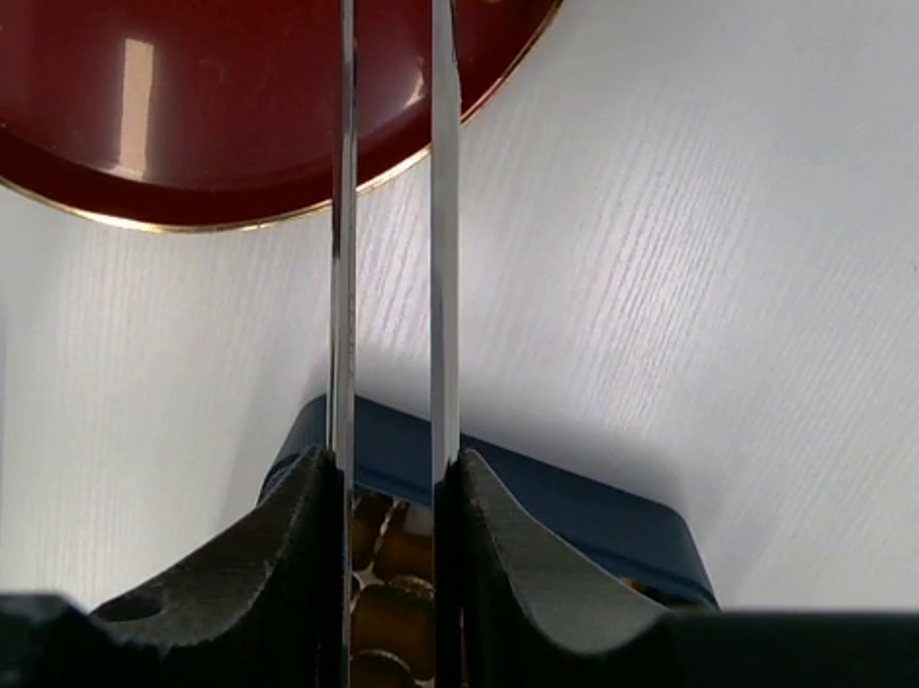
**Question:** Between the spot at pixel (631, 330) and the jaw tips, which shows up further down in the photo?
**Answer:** the jaw tips

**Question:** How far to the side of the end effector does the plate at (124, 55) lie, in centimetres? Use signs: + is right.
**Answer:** -10.2

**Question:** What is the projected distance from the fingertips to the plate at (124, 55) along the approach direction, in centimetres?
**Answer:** 18.3

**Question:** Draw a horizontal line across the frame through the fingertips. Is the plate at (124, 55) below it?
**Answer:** no

